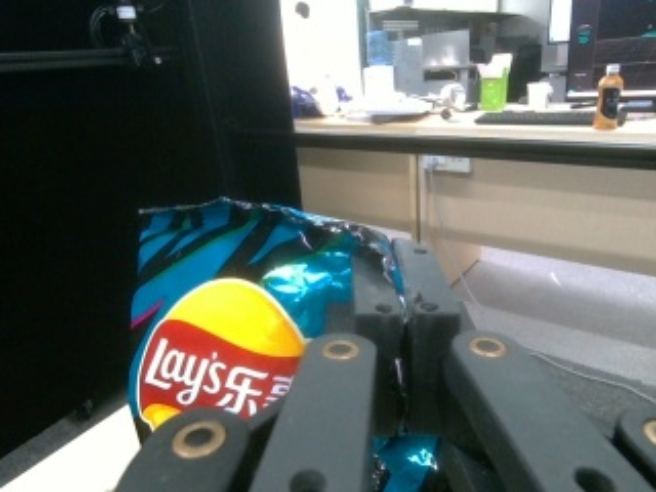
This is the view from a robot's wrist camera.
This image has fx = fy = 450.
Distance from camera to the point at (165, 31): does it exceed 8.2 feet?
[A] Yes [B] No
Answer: [B]
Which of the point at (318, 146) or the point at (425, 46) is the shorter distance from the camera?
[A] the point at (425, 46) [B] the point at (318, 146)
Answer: [B]
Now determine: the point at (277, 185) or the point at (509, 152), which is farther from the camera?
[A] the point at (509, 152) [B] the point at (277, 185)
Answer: [B]
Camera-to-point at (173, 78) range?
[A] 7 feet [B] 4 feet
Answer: [B]
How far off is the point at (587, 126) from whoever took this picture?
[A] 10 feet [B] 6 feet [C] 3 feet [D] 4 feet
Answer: [D]
